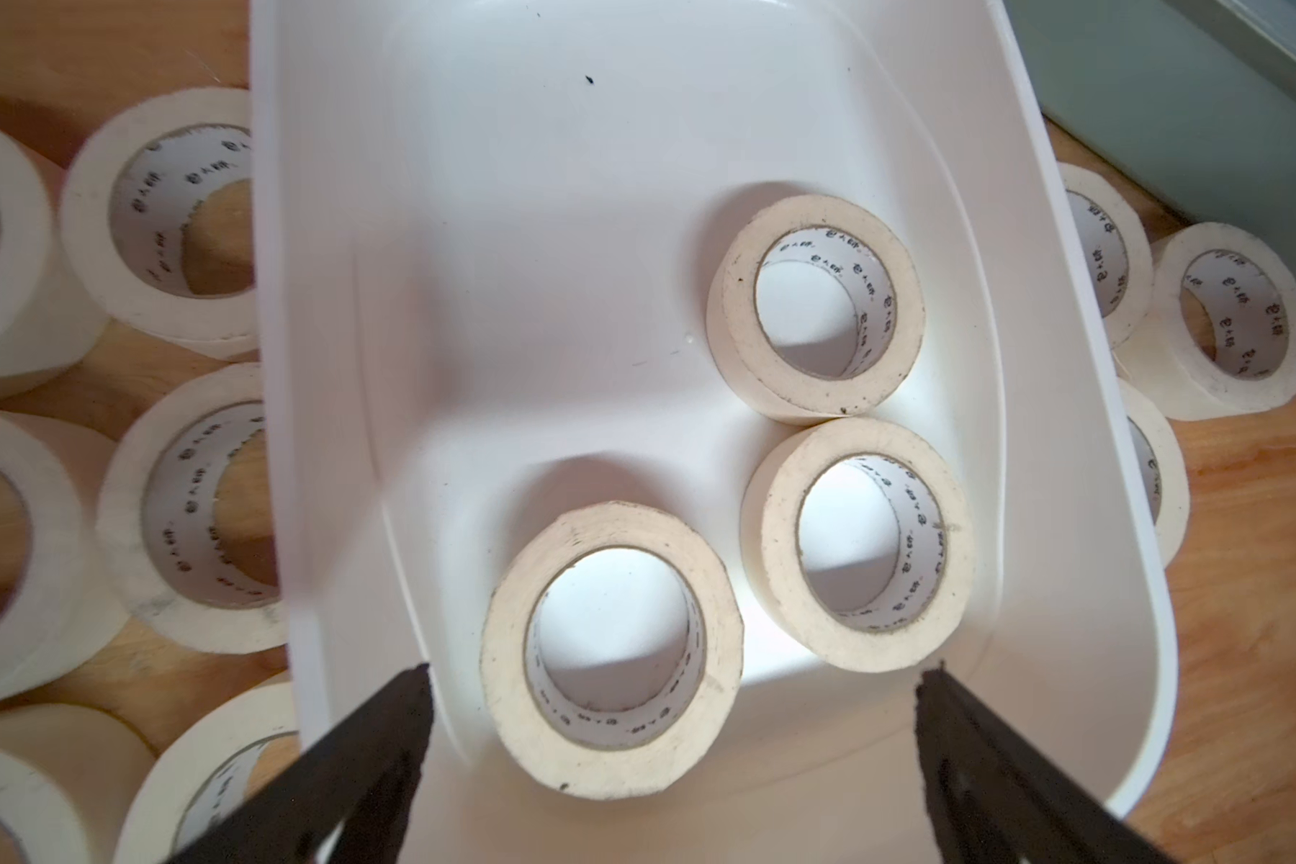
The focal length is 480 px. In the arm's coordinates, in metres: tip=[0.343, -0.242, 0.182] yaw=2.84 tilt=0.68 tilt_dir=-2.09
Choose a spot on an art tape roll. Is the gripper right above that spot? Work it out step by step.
Art tape roll: pixel (814, 229)
Spot straight below the gripper: (612, 586)
Offset right in the picture ≈ 0.102 m
Offset up in the picture ≈ 0.175 m
Picture right, in the arm's axes = (cos(yaw), sin(yaw)) = (cos(2.84), sin(2.84)) = (-0.955, 0.297)
Picture up, in the arm's axes = (-sin(yaw), cos(yaw)) = (-0.297, -0.955)
Move = offset right × picture right + offset up × picture up = 0.102 × (-0.955, 0.297) + 0.175 × (-0.297, -0.955) = (-0.149, -0.137) m
Target = tip + move = (0.343, -0.242) + (-0.149, -0.137) = (0.194, -0.379) m
Distance to move = √((-0.149)² + (-0.137)²) = 0.202 m
Lined up (within 0.02 m)? 0.202 ≥ 0.02, so no
